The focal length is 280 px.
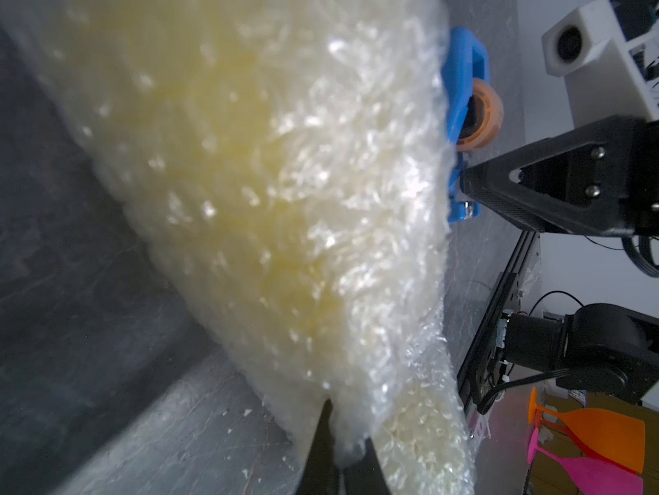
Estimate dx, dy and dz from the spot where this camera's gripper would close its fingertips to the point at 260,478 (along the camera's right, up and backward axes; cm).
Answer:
(-3.7, -5.3, -3.9)

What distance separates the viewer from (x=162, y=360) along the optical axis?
0.339 feet

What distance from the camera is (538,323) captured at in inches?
13.55

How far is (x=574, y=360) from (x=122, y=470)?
1.363 ft

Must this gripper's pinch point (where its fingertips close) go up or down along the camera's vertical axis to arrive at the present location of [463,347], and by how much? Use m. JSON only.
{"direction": "down", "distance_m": 0.055}

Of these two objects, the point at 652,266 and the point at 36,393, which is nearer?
the point at 36,393

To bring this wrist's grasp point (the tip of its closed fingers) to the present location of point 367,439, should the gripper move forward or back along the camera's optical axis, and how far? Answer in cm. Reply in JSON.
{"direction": "back", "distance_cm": 2.4}

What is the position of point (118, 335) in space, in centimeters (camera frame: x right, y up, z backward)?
(-7.0, -2.7, -9.4)

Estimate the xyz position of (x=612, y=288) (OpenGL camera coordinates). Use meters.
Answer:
(0.589, -0.079, -0.551)

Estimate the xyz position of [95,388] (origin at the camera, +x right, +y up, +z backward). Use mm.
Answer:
(-75, -42, -91)

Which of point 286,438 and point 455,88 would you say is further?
point 455,88

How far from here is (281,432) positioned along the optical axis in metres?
0.141

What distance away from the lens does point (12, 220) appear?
7.7cm

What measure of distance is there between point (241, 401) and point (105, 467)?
0.047 meters

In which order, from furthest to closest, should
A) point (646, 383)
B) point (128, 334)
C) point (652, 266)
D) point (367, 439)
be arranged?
point (646, 383) → point (652, 266) → point (128, 334) → point (367, 439)

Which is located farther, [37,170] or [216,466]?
[216,466]

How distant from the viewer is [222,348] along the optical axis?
117 mm

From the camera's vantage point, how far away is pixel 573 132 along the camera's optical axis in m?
0.170

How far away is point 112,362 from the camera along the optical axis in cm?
9.3

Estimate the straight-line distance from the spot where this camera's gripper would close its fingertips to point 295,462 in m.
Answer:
0.081

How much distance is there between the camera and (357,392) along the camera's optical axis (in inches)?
3.06

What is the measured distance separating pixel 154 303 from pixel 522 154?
0.721ft

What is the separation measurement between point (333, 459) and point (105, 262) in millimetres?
88

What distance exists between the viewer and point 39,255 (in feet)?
0.265

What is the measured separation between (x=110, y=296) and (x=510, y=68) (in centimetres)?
50.5

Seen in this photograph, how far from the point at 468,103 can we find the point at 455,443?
0.186 meters

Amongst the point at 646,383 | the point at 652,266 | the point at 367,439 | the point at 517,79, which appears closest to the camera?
the point at 367,439
